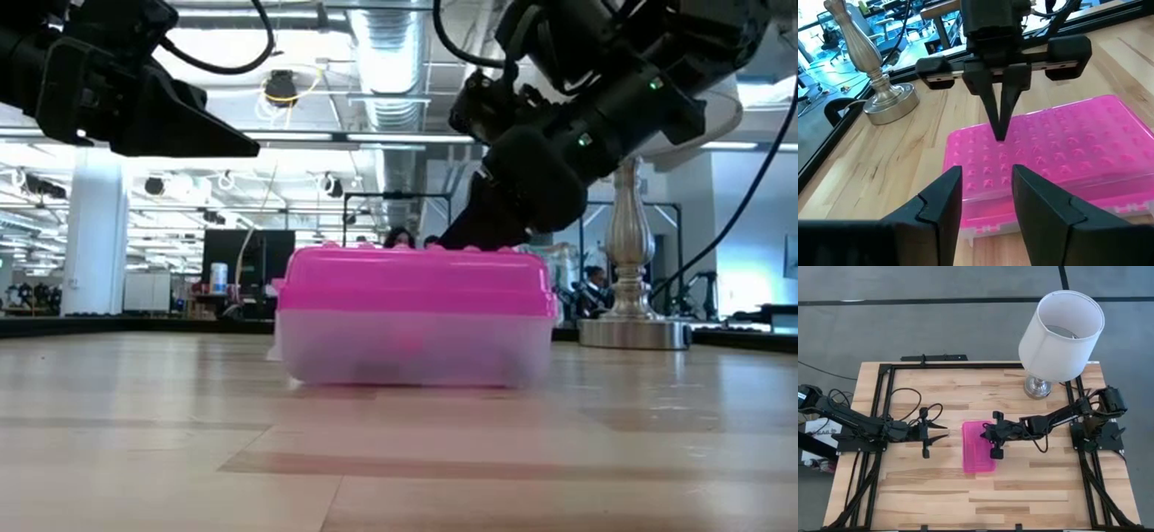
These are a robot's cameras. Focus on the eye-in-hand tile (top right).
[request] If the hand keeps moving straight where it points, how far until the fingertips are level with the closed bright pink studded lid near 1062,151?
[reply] roughly 10.8 centimeters
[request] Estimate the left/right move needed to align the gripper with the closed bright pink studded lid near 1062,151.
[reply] 7.9 centimeters right
